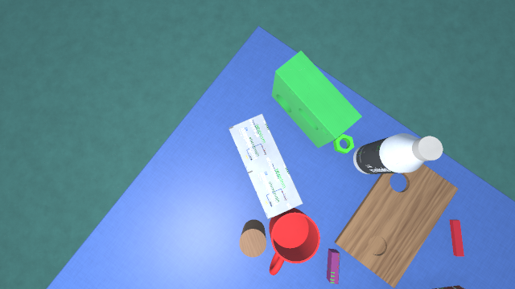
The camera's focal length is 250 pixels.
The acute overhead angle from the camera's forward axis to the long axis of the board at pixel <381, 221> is 39°.
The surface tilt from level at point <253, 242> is 0°.
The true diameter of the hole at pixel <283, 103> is 0.043 m.
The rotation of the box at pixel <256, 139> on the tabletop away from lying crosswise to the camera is 66°.
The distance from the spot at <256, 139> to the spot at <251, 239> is 0.154 m.
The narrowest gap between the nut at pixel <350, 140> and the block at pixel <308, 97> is 0.008 m.
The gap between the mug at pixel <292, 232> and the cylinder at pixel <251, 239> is 0.007 m.
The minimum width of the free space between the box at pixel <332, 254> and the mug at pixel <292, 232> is 0.041 m.
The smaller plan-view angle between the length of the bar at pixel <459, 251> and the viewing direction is 1°.
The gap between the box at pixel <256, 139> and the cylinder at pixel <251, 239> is 0.020 m.
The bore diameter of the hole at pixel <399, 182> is 0.037 m.
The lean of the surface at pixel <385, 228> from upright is 90°.
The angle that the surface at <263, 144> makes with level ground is 0°.
